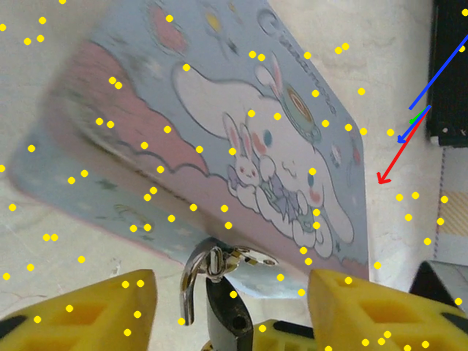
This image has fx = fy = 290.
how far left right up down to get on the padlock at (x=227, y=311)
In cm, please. Left by 0.2 centimetres, then down by 2.6 centimetres
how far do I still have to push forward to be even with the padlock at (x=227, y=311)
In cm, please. 1.1 centimetres
